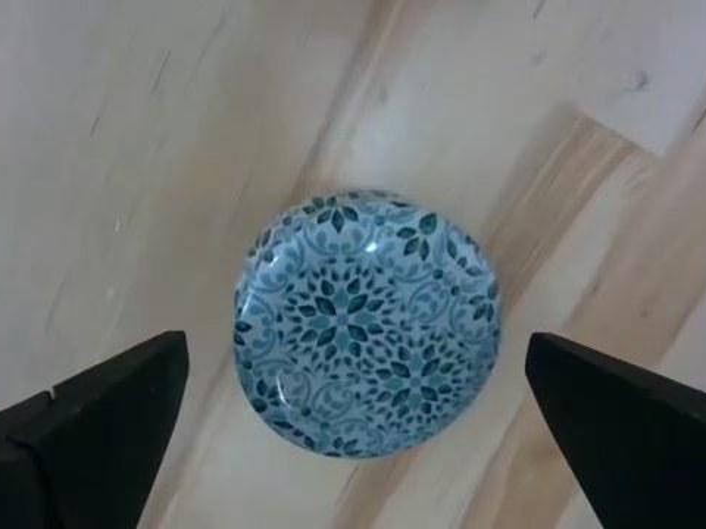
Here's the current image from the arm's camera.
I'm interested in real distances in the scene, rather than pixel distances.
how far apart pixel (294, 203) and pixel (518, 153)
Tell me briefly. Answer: Best guess: 0.055 m.
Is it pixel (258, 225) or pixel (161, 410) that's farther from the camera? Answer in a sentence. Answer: Pixel (258, 225) is more distant.
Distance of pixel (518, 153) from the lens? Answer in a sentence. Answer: Its depth is about 0.117 m.
